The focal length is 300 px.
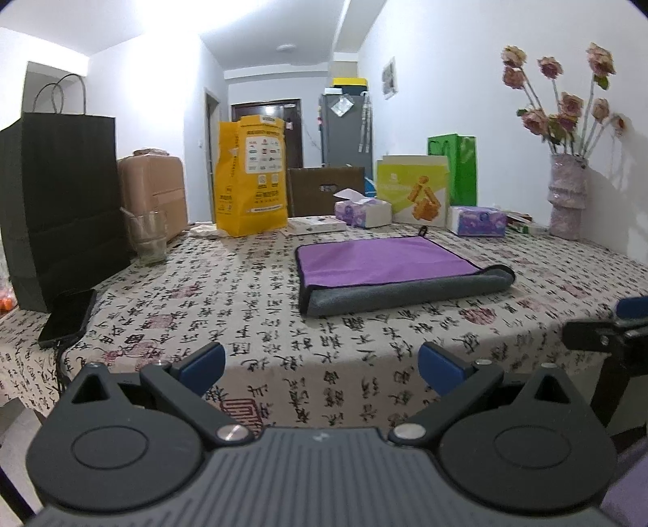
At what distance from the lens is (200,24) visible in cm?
236.3

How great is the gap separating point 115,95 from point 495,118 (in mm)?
3471

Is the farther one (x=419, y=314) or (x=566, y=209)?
(x=566, y=209)

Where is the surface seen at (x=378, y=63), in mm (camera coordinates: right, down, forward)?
(573, -2104, 2525)

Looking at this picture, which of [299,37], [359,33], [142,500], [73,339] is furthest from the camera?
[299,37]

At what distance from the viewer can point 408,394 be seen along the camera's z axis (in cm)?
26.7

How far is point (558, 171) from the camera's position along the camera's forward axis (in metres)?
0.615

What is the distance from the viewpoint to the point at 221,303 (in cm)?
37.7

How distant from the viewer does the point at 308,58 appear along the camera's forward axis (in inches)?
151.30

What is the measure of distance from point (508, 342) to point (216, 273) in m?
0.438

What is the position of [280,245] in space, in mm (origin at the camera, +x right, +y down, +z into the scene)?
(-91, -53, 650)

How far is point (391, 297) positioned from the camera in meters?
0.346

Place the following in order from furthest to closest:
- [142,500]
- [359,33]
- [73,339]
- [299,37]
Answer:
[299,37] → [359,33] → [73,339] → [142,500]

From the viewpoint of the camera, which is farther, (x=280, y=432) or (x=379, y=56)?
(x=379, y=56)

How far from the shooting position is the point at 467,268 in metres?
0.448

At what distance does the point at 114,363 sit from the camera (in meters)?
0.241

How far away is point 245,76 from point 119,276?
4.958 m

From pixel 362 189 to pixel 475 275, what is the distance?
4.095 ft

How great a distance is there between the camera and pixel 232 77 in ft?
13.459

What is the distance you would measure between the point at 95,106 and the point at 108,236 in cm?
308.8

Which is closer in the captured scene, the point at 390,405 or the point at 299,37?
the point at 390,405

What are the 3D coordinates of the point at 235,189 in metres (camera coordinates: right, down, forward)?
(-0.220, -0.206, 0.727)

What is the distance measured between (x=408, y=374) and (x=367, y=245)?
1.211 feet
